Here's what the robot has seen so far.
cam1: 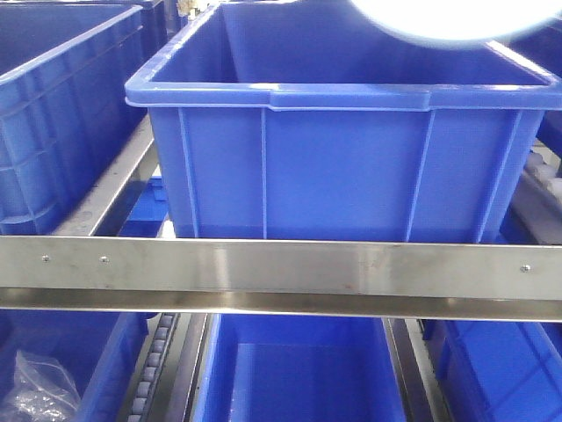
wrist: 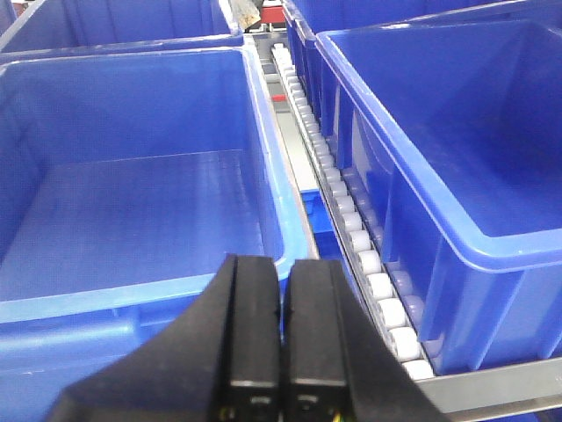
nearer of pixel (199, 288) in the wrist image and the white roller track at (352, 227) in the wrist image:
pixel (199, 288) in the wrist image
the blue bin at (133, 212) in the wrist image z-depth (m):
0.563
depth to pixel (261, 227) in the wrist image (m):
0.519
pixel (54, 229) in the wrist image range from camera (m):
0.537
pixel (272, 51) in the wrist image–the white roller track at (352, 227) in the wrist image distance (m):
0.673
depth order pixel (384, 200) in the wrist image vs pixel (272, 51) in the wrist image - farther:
pixel (272, 51) in the wrist image
